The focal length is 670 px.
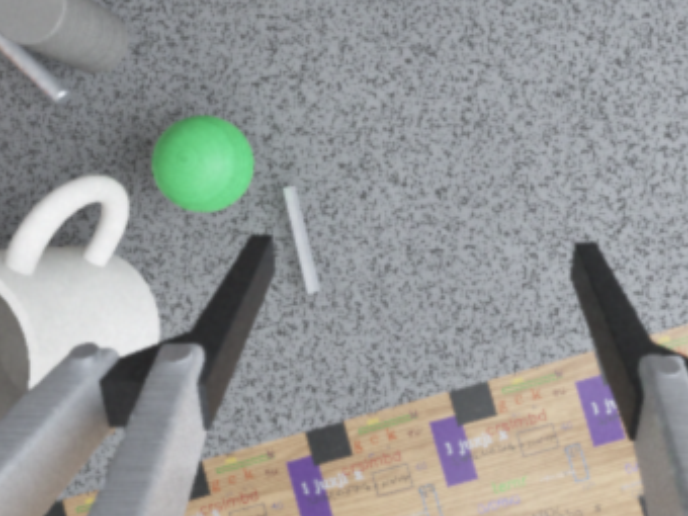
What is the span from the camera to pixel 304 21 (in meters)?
0.29

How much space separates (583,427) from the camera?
3.263 feet

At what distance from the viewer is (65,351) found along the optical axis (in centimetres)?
24.0

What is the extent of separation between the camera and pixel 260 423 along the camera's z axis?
30.4 centimetres

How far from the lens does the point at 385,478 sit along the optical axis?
3.437ft

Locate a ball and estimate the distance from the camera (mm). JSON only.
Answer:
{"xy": [203, 162], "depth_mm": 262}

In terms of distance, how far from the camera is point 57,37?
10.31 inches

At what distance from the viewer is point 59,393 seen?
0.356 ft

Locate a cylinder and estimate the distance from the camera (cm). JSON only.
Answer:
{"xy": [57, 21], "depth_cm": 25.7}
